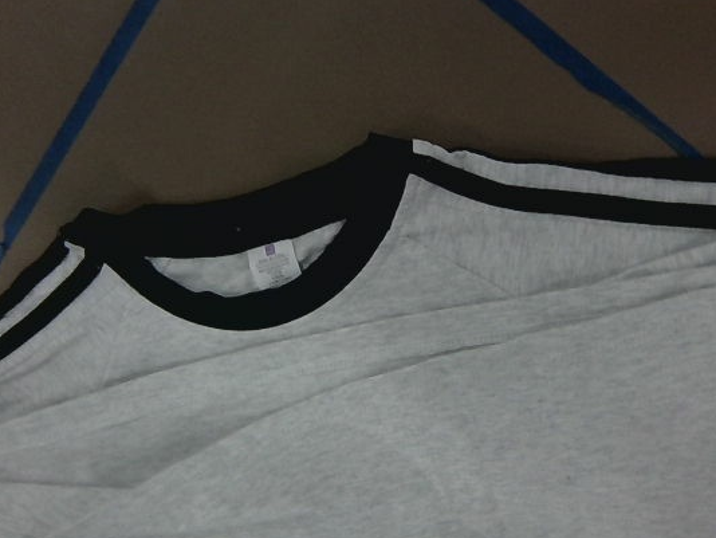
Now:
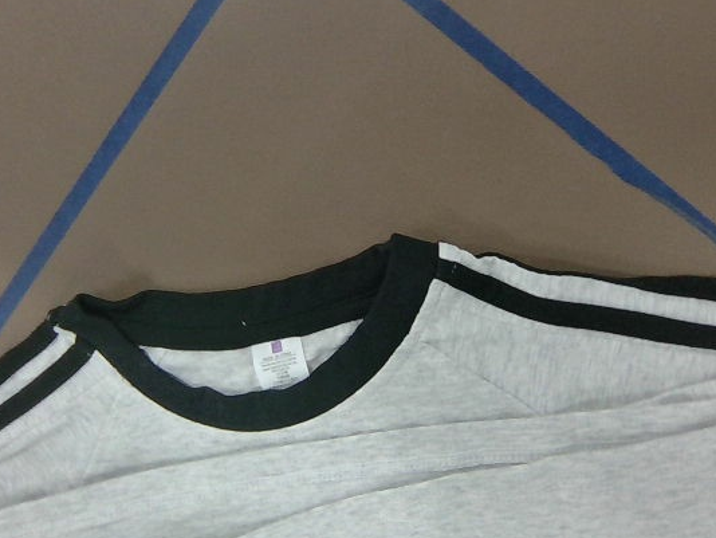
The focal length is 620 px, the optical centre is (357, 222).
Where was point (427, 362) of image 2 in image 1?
[408, 255]
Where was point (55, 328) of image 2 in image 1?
[66, 243]
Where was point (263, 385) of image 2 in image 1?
[260, 286]
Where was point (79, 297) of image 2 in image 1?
[85, 211]
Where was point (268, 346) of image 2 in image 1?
[263, 250]
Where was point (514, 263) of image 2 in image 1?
[483, 155]
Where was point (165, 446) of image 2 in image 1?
[174, 348]
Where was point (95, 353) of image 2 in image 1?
[104, 266]
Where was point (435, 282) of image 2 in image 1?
[410, 177]
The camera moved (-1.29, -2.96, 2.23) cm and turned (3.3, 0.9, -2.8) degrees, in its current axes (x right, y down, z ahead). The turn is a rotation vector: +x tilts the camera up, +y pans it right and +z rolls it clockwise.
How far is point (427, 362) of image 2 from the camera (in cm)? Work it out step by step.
In image 1: (408, 255)
Lens distortion: small
Without the rotation = (408, 255) rotated by (-3.3, -0.9, 2.8) degrees = (396, 293)
Parallax in y = 293 - 362 = -69 px
Pixels from centre = 293 - 222 = 71 px
Depth = (focal length · move down - pixels from centre · move ahead) / parallax = (620 · (-2.96) - 71 · 2.23) / (-69) = (-1835.2 - 158.33) / (-69) = -1993.53 / (-69) = 28.9 cm
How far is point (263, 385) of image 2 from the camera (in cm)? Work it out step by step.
In image 1: (260, 286)
Lens distortion: small
Without the rotation = (260, 286) rotated by (-3.3, -0.9, 2.8) degrees = (245, 317)
Parallax in y = 317 - 385 = -68 px
Pixels from centre = 317 - 222 = 95 px
Depth = (focal length · move down - pixels from centre · move ahead) / parallax = (620 · (-2.96) - 95 · 2.23) / (-68) = (-1835.2 - 211.85) / (-68) = -2047.05 / (-68) = 30.1 cm
